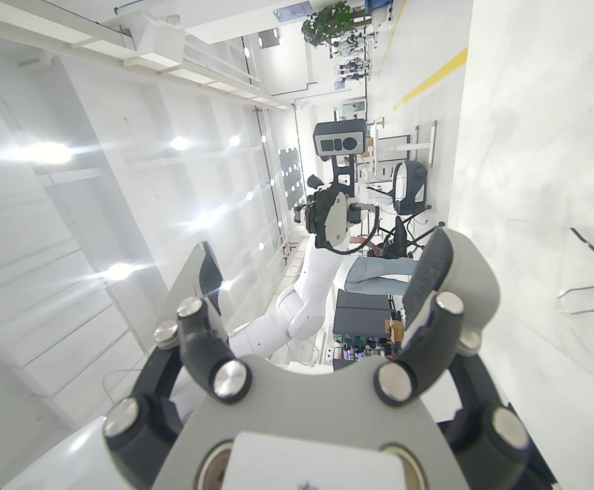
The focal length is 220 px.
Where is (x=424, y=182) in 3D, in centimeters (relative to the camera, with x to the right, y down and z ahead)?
(152.7, -75.1, 236.7)

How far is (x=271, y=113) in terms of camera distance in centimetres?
663.6

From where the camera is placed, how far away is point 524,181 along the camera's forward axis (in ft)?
0.67

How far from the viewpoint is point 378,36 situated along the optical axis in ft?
14.18

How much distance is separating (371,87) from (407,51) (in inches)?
118.69

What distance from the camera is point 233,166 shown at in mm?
5796

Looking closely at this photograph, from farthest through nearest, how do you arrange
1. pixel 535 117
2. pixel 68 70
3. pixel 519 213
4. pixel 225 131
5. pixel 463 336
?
pixel 225 131 → pixel 68 70 → pixel 519 213 → pixel 535 117 → pixel 463 336

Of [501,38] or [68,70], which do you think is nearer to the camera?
[501,38]

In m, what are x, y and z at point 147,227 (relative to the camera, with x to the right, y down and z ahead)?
(-2.722, -0.359, 4.193)

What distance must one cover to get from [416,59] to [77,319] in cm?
644.0

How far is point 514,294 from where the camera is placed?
22.8 centimetres

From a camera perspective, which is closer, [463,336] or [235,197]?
[463,336]

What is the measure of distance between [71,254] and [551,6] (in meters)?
5.35

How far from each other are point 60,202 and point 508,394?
204.45 inches

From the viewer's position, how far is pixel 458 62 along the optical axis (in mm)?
1550

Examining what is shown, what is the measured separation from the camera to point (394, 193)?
2806 millimetres

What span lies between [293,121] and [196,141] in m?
3.10

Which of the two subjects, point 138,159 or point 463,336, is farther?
point 138,159

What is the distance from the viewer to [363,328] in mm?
4538

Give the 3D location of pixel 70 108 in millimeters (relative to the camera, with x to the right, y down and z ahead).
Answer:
(-3533, -2171, 3515)

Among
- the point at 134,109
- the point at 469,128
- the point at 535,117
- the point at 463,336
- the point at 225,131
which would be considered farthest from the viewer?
the point at 225,131

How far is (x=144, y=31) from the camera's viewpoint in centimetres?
388.3

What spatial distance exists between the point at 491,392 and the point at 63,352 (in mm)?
5440
